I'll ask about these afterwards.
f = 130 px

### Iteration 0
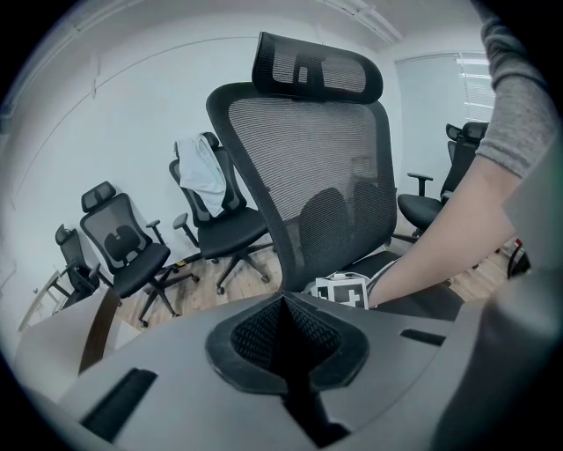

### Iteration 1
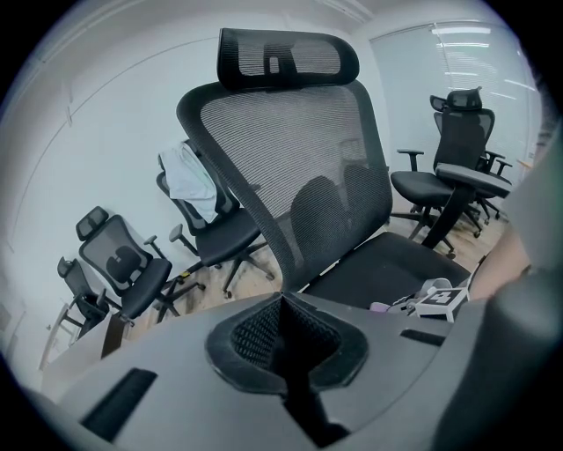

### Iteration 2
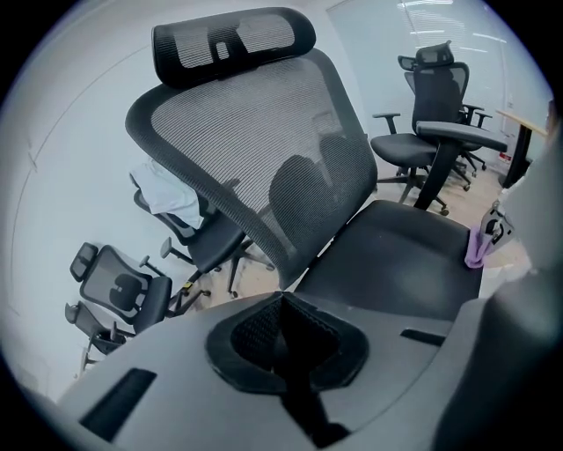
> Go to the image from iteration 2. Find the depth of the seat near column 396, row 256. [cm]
29.9
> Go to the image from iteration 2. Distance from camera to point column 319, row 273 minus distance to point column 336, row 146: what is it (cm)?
9.0
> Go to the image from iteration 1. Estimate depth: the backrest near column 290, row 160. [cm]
25.1
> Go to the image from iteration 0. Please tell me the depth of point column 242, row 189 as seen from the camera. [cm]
111.7
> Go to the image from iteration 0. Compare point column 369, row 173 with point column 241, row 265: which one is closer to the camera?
point column 369, row 173
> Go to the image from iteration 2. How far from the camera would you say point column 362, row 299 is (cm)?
26.8
